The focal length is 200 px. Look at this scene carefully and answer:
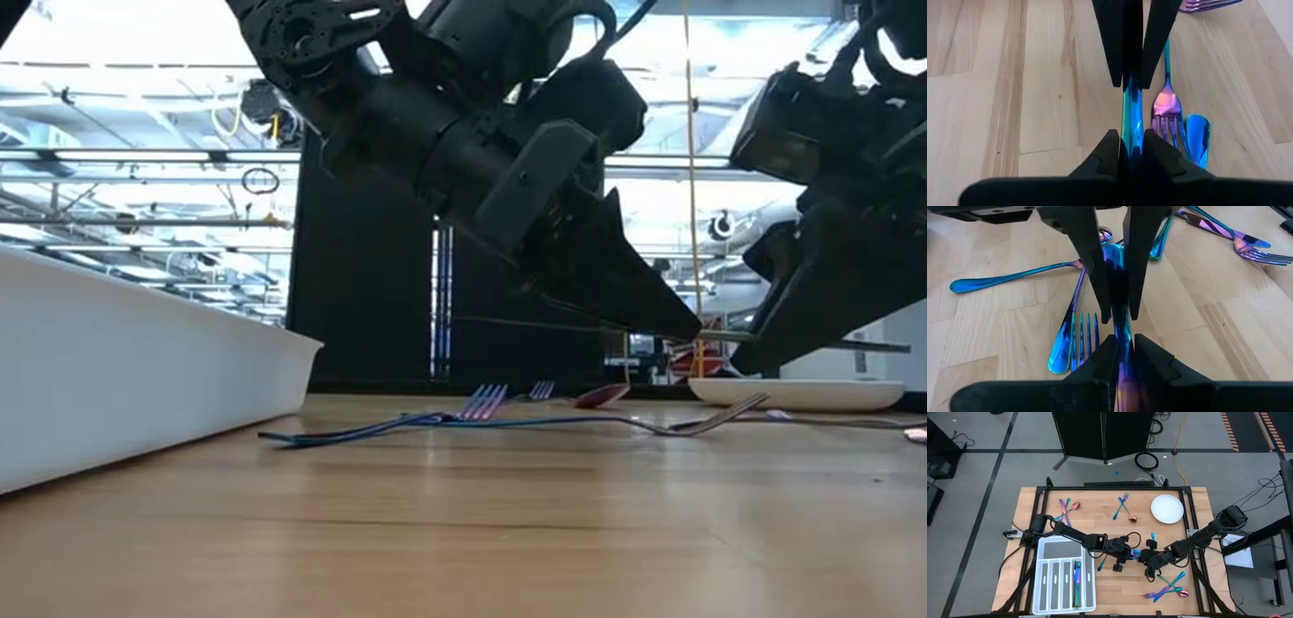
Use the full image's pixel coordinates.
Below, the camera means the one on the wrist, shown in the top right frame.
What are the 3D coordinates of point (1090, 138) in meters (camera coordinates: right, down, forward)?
(-0.014, 0.027, 0.145)

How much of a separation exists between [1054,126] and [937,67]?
12.7cm

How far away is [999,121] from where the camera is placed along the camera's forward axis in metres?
0.153

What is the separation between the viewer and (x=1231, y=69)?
6.45 inches

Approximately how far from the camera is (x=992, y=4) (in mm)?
205

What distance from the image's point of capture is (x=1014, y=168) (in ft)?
0.456

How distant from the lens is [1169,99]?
0.153m

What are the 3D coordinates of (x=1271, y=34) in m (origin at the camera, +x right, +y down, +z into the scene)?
(0.148, -0.063, 0.177)

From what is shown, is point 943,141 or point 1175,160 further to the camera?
point 943,141

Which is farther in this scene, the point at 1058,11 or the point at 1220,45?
the point at 1058,11

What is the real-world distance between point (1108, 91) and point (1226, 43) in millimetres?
116

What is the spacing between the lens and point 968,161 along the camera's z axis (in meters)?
0.142

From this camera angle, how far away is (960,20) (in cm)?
19.8

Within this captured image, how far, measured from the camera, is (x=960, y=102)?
0.161m

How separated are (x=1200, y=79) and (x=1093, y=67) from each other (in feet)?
0.299

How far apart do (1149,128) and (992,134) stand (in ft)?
0.391

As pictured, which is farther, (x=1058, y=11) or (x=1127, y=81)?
(x=1058, y=11)

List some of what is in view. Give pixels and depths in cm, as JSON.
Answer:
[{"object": "fork", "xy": [1166, 111], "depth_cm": 14.9}]
